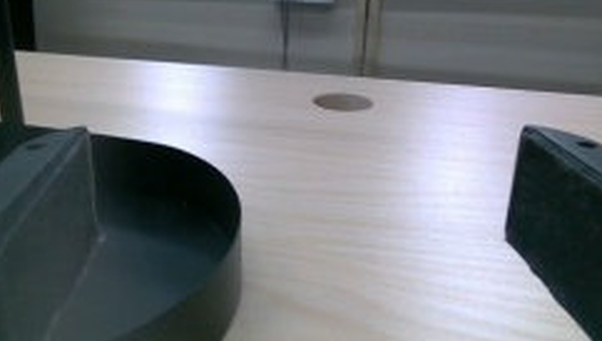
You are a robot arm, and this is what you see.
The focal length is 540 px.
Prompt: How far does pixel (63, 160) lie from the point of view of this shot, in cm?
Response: 8.4 cm.

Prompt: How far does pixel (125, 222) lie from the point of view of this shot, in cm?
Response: 25.8 cm.

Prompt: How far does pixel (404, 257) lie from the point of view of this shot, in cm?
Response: 25.2 cm.

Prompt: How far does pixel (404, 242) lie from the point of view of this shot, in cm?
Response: 26.3 cm.

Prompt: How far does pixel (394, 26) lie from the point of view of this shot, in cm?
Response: 141.5 cm.

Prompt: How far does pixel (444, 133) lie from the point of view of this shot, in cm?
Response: 39.5 cm.

